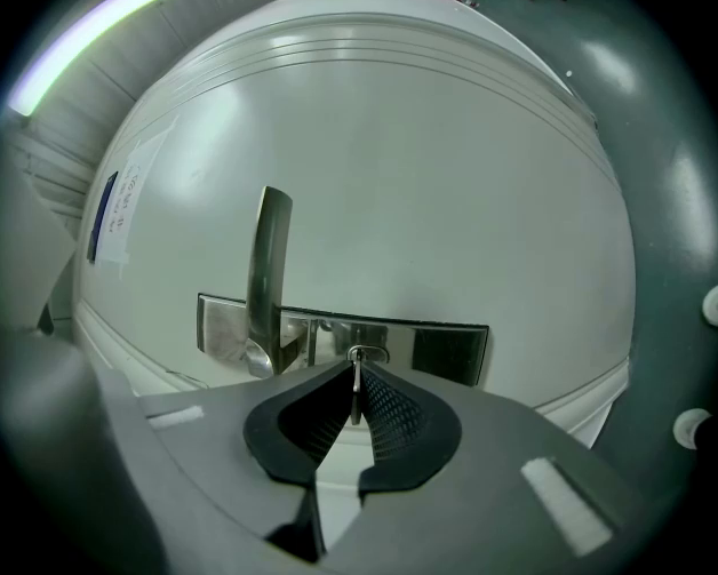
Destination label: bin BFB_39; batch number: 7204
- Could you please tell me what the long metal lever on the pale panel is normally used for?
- It is normally pressed or turned to unlatch and open a door.
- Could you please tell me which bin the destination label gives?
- The destination label gives bin BFB_39.
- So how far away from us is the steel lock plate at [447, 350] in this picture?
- About 158 millimetres.
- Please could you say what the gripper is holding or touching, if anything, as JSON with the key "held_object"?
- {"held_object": "small metal key"}
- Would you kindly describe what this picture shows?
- A wide-angle view shows a dark gripper at the lock of a pale door with a shiny metal plate and lever handle, with a green floor on one side and a bright ceiling light on the other.
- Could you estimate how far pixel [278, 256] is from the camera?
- About 115 millimetres.
